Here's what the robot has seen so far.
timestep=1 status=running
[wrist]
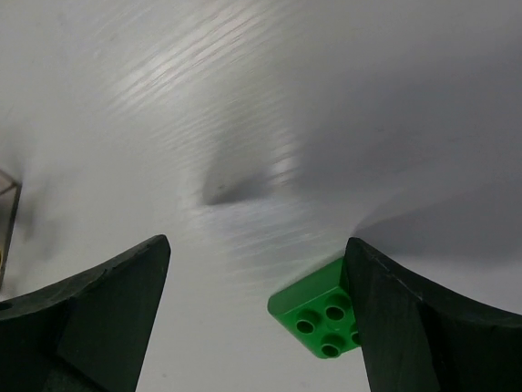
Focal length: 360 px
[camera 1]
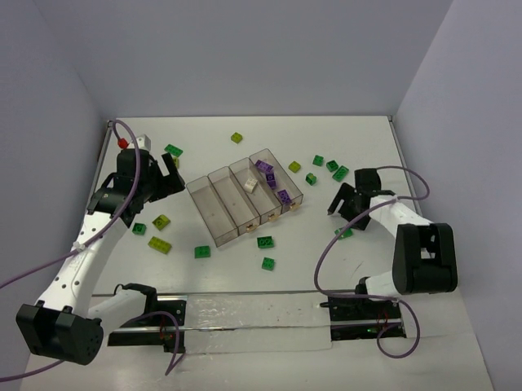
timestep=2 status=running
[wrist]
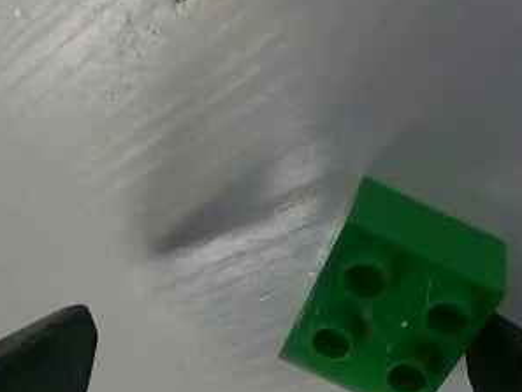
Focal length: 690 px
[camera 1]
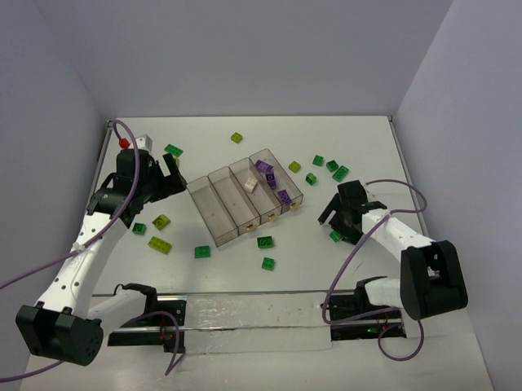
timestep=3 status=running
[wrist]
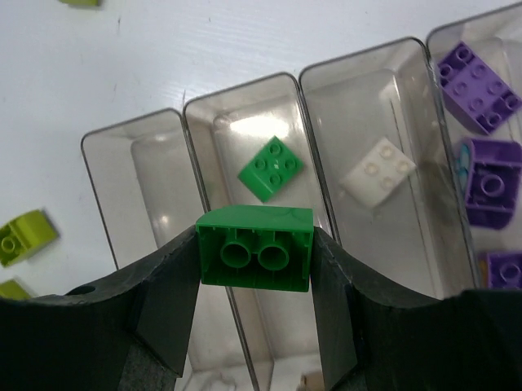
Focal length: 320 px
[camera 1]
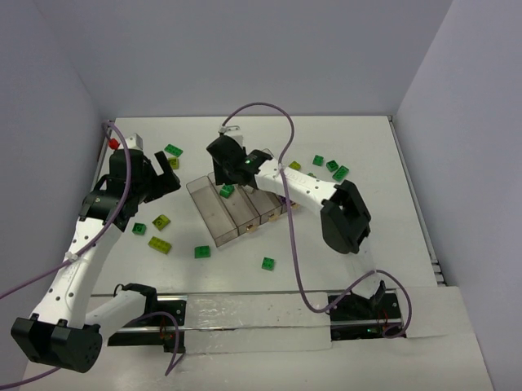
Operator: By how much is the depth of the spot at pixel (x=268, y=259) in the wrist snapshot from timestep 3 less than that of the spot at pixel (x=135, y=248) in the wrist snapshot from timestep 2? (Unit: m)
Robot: 0.027 metres
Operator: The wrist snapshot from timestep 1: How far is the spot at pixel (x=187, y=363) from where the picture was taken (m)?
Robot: 0.230 metres
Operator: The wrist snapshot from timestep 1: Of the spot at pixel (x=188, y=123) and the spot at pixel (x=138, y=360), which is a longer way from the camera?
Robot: The spot at pixel (x=188, y=123)
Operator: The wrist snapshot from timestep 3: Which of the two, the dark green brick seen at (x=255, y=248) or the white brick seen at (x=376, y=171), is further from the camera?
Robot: The white brick
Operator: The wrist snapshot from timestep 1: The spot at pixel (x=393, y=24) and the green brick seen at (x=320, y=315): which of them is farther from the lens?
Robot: The green brick seen at (x=320, y=315)
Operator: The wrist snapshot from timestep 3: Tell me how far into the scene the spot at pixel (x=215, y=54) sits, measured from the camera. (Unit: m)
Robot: 0.264 metres
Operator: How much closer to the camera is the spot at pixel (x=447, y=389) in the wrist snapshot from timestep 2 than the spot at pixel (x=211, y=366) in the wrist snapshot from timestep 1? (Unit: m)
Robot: 0.068 metres
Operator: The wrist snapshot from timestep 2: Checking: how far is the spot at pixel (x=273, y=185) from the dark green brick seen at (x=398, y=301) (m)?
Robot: 0.036 metres
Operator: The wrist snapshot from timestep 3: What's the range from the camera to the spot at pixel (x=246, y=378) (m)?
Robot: 0.271 metres
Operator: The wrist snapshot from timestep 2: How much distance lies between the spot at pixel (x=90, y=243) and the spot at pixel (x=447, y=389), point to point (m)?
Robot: 0.090 metres
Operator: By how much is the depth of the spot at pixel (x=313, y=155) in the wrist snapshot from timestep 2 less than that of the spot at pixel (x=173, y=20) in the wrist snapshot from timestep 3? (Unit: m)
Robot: 0.126 metres
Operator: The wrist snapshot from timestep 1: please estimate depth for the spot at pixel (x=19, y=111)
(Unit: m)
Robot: 0.168 metres
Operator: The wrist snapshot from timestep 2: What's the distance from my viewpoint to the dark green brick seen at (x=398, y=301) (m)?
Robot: 0.130 metres
